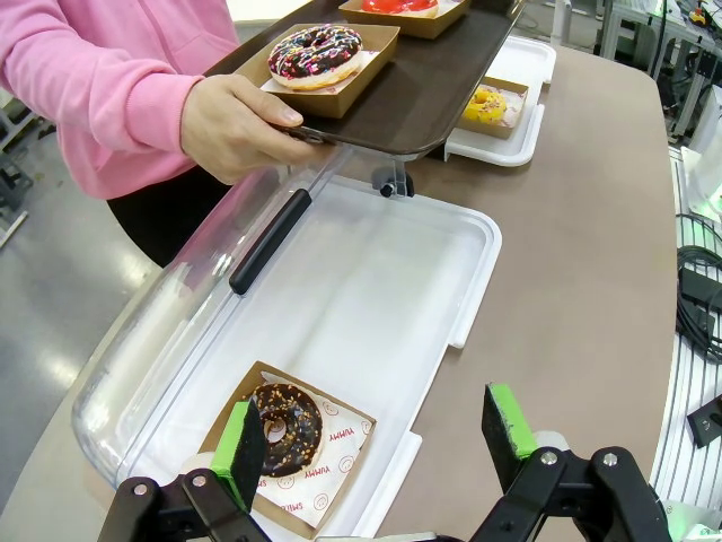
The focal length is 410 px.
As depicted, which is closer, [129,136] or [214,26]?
[129,136]

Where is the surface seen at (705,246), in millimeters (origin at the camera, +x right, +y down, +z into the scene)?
(694, -60, 608)

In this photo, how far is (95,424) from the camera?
24.7 cm

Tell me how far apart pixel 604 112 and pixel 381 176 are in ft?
1.602

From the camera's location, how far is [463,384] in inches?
15.95

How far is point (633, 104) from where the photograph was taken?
646mm

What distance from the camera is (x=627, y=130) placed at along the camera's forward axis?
59.9cm

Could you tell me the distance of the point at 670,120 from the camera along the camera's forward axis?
1.716m

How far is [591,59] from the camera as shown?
748 mm

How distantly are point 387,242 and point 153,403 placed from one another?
1.121 ft

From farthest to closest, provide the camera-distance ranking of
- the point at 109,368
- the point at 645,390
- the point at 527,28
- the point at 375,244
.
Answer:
the point at 527,28 > the point at 375,244 > the point at 645,390 > the point at 109,368

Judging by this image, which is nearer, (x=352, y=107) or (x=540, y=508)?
(x=540, y=508)

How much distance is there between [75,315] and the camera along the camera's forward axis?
5.439ft

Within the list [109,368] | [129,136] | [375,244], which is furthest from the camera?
[375,244]

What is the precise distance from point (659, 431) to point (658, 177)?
417 millimetres

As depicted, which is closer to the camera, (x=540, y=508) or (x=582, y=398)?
(x=540, y=508)

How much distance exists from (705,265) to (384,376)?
67.2 cm

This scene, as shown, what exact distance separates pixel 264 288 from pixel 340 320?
10.8 cm

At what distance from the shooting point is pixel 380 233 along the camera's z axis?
1.707 feet

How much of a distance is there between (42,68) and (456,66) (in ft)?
1.546

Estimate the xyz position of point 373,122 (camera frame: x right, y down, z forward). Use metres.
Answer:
(0.012, -0.131, 0.331)

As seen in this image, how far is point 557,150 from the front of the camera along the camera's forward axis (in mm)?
580

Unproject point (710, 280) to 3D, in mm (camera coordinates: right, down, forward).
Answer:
(648, 7, 556)
